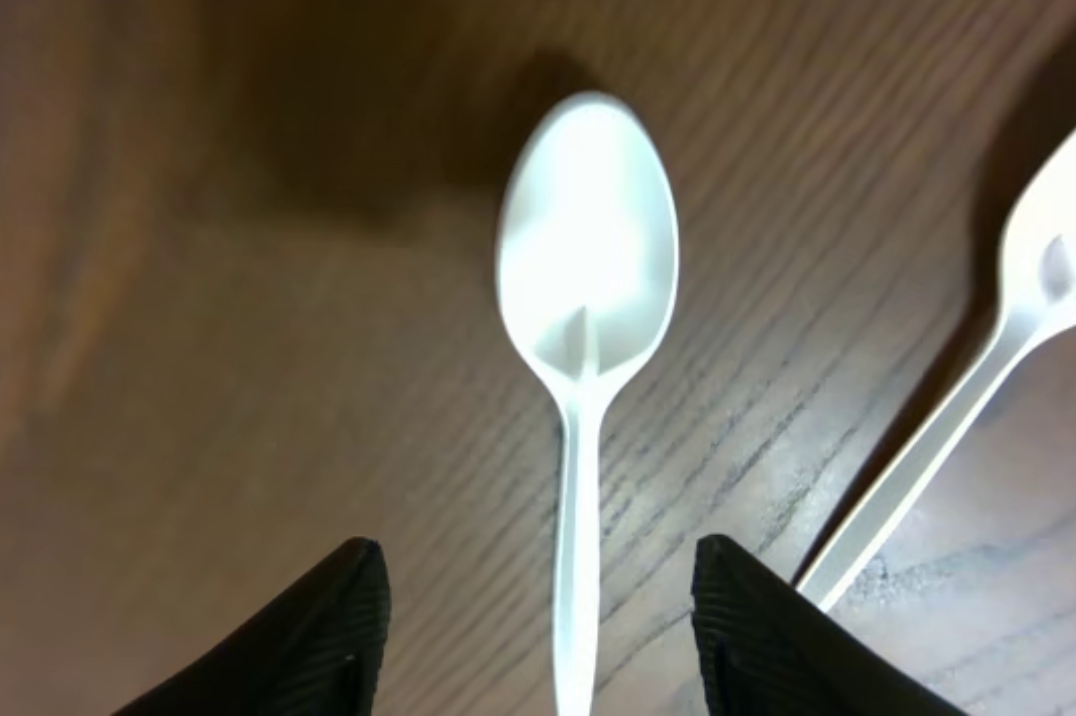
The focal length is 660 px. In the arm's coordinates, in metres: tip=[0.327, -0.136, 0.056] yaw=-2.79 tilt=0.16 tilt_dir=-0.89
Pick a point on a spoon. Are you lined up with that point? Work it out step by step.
Spoon: at (586, 275)
Going straight down, the gripper lands at: (543, 422)
Gap right in the picture ≈ 0.009 m
Gap up in the picture ≈ 0.037 m
Picture right, in the arm's axes = (cos(yaw), sin(yaw)) = (cos(-2.79), sin(-2.79)) = (-0.939, -0.344)
Picture up, in the arm's axes = (-sin(yaw), cos(yaw)) = (0.344, -0.939)
Move = gap right × picture right + gap up × picture up = 0.009 × (-0.939, -0.344) + 0.037 × (0.344, -0.939) = (0.004, -0.038) m
Target = tip + move = (0.327, -0.136) + (0.004, -0.038) = (0.331, -0.174) m
Length of the move = √(0.004² + (-0.038)²) = 0.038 m
Lined up (within 0.02 m)? 0.038 ≥ 0.02, so no
